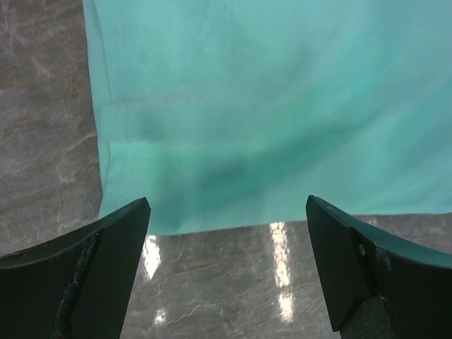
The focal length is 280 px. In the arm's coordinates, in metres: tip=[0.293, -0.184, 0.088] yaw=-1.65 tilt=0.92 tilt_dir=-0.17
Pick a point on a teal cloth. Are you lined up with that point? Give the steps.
Teal cloth: at (239, 109)
Going straight down, the gripper lands at: (217, 196)
Error right in the picture ≈ 0.017 m
Error up in the picture ≈ 0.071 m
Picture right, in the arm's axes = (cos(yaw), sin(yaw)) = (cos(-1.65), sin(-1.65)) = (-0.079, -0.997)
Picture up, in the arm's axes = (-sin(yaw), cos(yaw)) = (0.997, -0.079)
Move = error right × picture right + error up × picture up = 0.017 × (-0.079, -0.997) + 0.071 × (0.997, -0.079) = (0.069, -0.023) m
Target = tip + move = (0.293, -0.184) + (0.069, -0.023) = (0.362, -0.207) m
Distance to move = √(0.069² + (-0.023)²) = 0.073 m
Lined up (within 0.02 m)? 0.073 ≥ 0.02, so no
